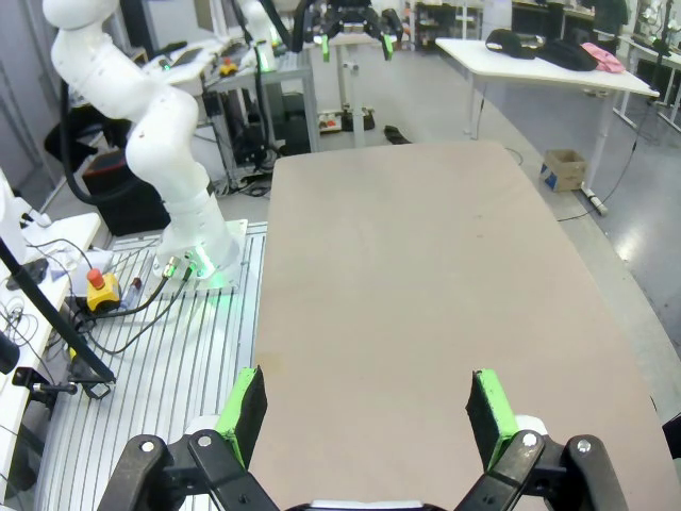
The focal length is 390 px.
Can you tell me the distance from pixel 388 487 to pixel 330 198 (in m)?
0.588

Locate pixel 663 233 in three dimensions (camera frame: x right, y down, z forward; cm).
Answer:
(205.3, -20.3, 183.5)

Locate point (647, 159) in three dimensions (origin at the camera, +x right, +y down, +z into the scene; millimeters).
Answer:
(2591, -898, 2434)

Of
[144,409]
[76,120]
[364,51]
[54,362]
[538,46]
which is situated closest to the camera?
[144,409]

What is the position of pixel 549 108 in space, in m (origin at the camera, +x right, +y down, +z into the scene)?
(1.966, -1.479, 3.057)

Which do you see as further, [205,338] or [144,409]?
[205,338]

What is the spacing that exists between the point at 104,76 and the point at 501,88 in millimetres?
3821

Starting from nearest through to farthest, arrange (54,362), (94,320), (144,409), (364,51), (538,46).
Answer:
(144,409) → (54,362) → (94,320) → (538,46) → (364,51)

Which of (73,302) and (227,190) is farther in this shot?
(227,190)

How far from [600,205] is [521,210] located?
1.744m

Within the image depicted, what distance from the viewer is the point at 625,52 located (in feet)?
9.012

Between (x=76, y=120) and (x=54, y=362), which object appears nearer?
(x=54, y=362)

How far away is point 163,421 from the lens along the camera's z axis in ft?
2.079

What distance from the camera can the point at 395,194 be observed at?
817mm

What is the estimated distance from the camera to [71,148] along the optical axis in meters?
2.527

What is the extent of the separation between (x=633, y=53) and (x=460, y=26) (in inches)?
83.85

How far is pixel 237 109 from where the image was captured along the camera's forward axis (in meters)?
2.423

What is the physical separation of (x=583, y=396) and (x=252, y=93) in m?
2.637

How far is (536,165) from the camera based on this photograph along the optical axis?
7.788ft

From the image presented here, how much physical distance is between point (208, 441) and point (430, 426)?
43.6 cm

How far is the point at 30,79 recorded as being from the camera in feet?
8.030

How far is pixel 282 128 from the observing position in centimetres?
258.2

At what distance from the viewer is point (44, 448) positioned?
574 mm
